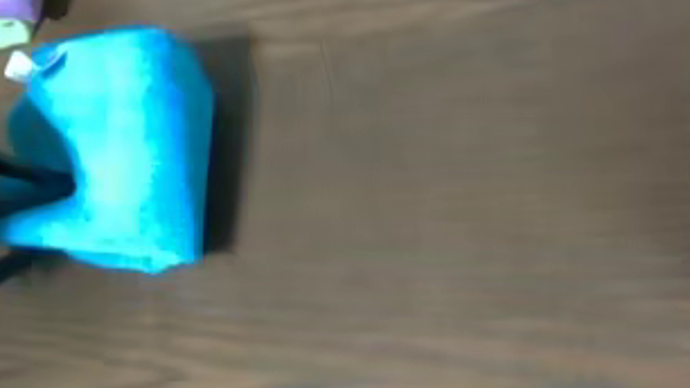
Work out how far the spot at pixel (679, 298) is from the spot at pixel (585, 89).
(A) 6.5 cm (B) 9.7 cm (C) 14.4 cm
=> B
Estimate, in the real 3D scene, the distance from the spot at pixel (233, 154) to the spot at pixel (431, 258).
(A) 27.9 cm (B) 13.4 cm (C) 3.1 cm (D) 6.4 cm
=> B
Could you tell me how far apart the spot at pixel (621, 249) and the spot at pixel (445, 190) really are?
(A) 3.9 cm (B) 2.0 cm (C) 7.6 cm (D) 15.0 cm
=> C
